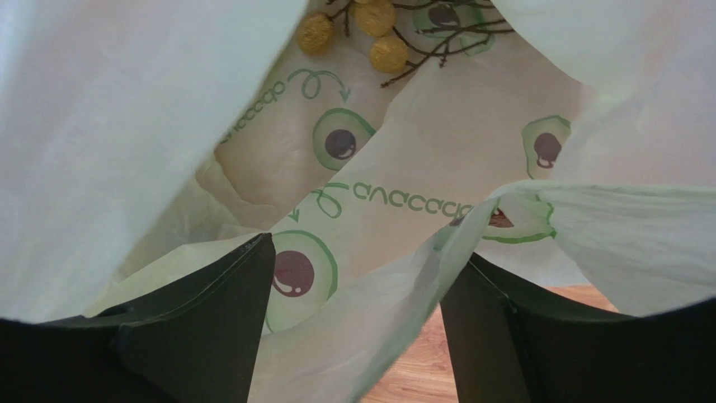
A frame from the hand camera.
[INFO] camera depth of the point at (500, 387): 7.8 centimeters
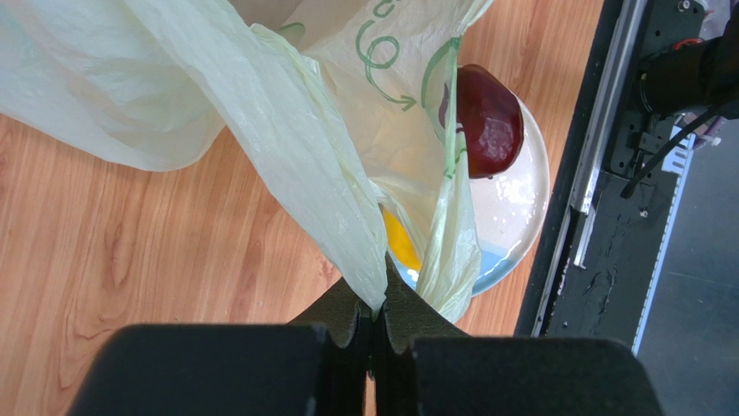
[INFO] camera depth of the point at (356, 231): 9.9 centimeters
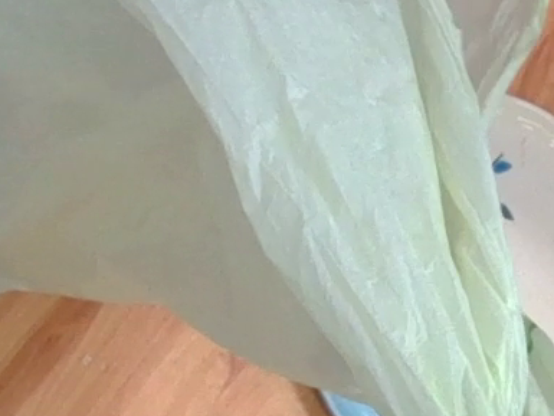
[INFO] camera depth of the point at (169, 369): 39.8 centimeters
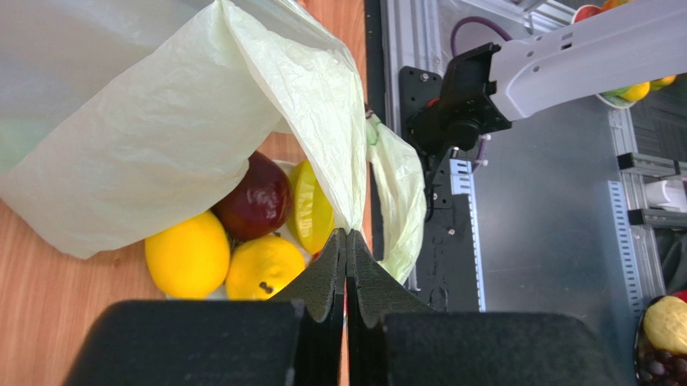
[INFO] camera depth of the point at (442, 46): 53.3 centimeters
